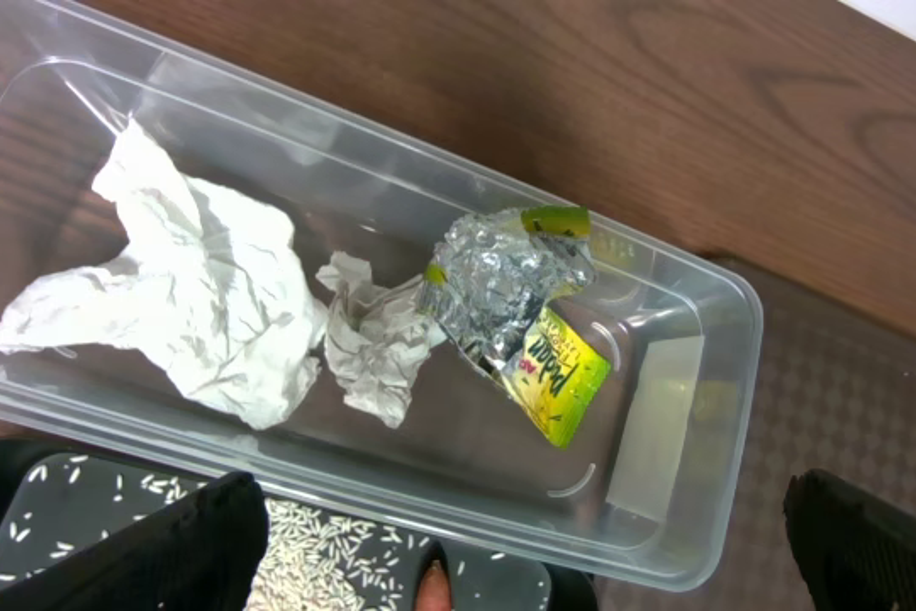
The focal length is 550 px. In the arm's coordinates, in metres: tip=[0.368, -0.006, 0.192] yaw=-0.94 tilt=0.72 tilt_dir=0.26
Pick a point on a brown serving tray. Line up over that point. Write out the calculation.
Brown serving tray: pixel (876, 409)
Going straight down, the gripper lands at: (403, 446)
Gap right in the image ≈ 0.312 m
Gap up in the image ≈ 0.022 m
Image right, in the arm's axes = (cos(yaw), sin(yaw)) = (cos(-0.94), sin(-0.94)) = (0.590, -0.808)
Image up, in the arm's axes = (-sin(yaw), cos(yaw)) = (0.808, 0.590)
Move = gap right × image right + gap up × image up = 0.312 × (0.590, -0.808) + 0.022 × (0.808, 0.590) = (0.202, -0.239) m
New position = tip + move = (0.368, -0.006) + (0.202, -0.239) = (0.570, -0.245) m
Distance to move = √(0.202² + (-0.239)²) = 0.313 m
Lined up to begin with (within 0.02 m)? 0.313 ≥ 0.02, so no
